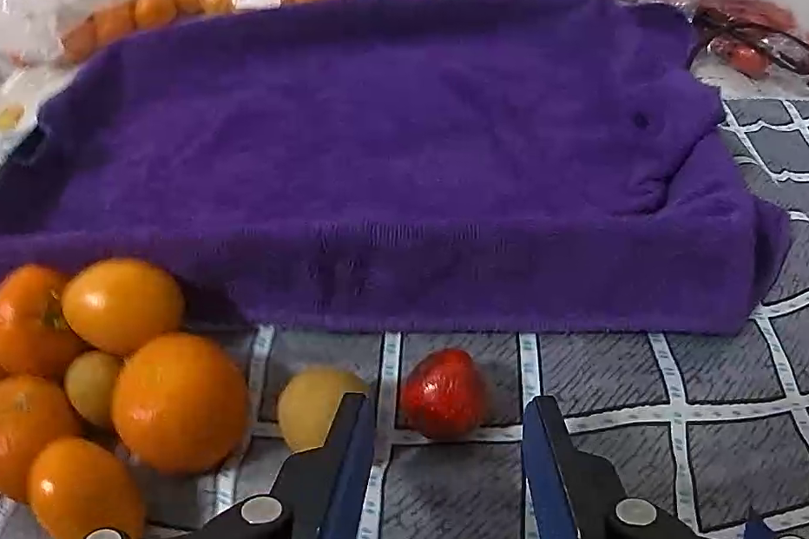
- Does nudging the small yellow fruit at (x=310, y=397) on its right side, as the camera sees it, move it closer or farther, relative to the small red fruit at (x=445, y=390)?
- farther
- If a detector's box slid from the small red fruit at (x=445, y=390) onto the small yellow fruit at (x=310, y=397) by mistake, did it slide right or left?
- left
